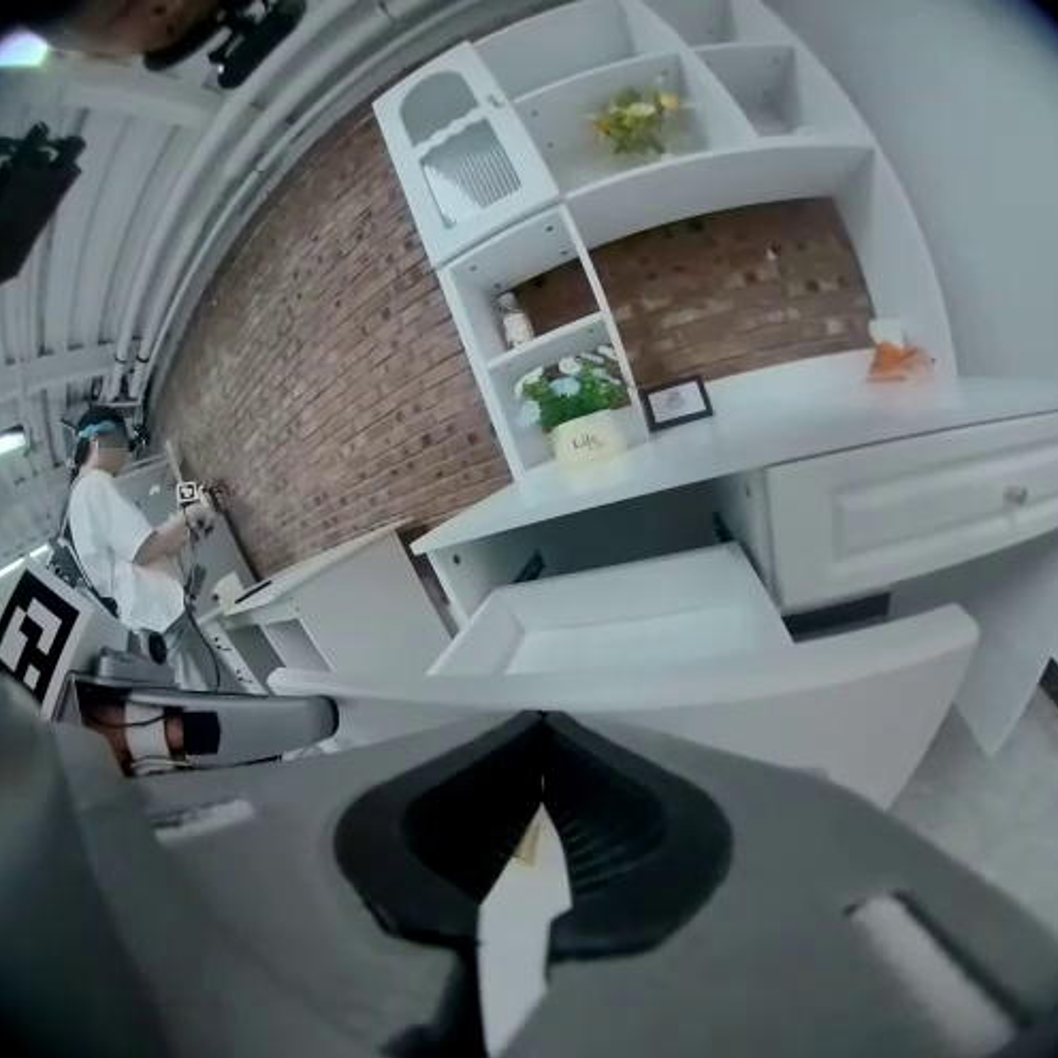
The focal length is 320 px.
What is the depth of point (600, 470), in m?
0.42
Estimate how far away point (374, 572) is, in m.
0.97
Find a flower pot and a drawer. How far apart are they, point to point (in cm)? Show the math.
Flower pot: pixel (581, 442), depth ~ 50.3 cm
Drawer: pixel (832, 530), depth ~ 23.6 cm
Gap in the image plane ~ 25.4 cm
Depth gap = 50.3 - 23.6 = 26.7 cm
Straight-line distance = sqrt(gap in the image plane**2 + depth gap**2) = sqrt(25.4**2 + 26.7**2) = 36.9 cm
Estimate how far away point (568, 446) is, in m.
0.51
